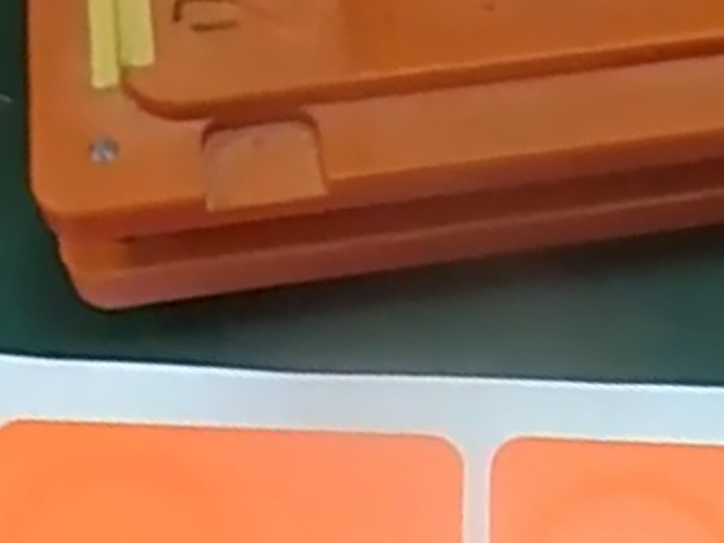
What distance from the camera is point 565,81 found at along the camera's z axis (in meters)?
0.29

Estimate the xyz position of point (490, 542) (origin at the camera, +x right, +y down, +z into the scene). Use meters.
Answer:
(0.029, 0.060, 0.308)

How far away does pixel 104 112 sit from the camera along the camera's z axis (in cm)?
29.0

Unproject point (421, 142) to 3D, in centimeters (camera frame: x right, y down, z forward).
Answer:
(1.3, -2.7, 28.5)

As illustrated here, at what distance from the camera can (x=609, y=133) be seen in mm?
287

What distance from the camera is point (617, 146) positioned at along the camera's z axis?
28.7 centimetres

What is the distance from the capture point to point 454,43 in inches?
11.52

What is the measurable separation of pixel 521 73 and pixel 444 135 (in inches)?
0.92

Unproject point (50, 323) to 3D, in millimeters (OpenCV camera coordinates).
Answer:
(-75, 12, 338)

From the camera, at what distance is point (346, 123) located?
0.28m

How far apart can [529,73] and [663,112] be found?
3.0 centimetres

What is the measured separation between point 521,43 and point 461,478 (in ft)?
0.33

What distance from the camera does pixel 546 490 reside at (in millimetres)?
312

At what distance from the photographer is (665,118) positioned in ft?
0.94

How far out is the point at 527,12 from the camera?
0.30 m

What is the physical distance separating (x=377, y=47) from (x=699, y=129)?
0.07 meters

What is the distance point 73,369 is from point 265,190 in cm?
8.1
